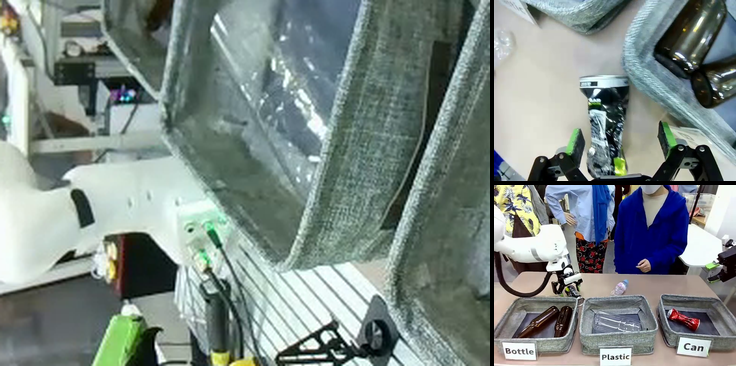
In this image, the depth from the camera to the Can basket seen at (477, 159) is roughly 37.7 cm.
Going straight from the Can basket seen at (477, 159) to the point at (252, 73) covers 32.2 cm.
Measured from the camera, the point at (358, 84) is 38.5 cm away.
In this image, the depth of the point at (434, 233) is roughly 39.9 cm.
